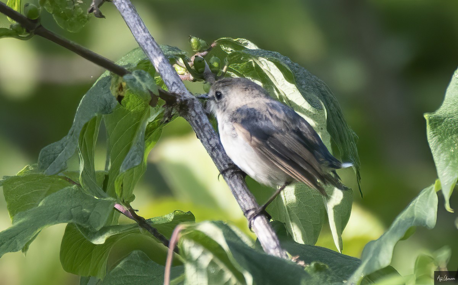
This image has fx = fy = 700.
the thin twig at (141, 223) / the perched bird at (270, 138) distance (cm) = 13.0
greater camera distance (the thin twig at (141, 223), the perched bird at (270, 138)) = perched bird
estimated width of the green leaf at (316, 115) (cm) = 6.2
length of the green leaf at (316, 115) (cm) = 12.1
the perched bird at (270, 138) major axis length (cm) = 10.6
